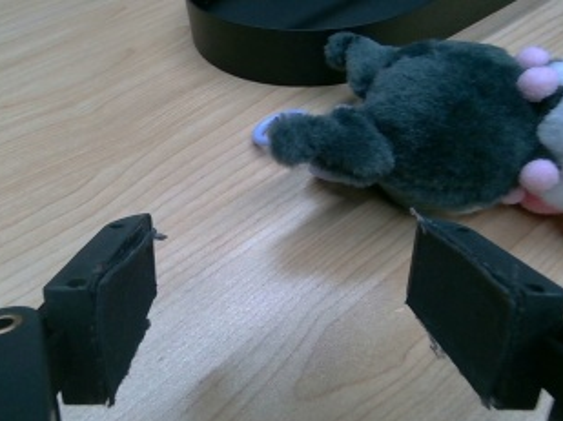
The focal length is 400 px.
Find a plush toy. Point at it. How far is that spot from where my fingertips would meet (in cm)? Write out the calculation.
Where the fingertips would meet: pixel (278, 245), depth ≈ 11.4 cm
Plush toy: pixel (436, 141), depth ≈ 12.4 cm
Ahead = object depth - fingertip depth = 12.4 - 11.4 = 1.0 cm
Right of the fingertips ≈ 5.1 cm
Down from the fingertips ≈ -3.2 cm
Straight-line distance = sqrt(ahead^2 + right^2 + down^2) = sqrt(1.0^2 + 5.1^2 + (-3.2)^2) = 6.1 cm
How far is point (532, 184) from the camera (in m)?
0.12
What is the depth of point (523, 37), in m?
0.22
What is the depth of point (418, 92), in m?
0.13
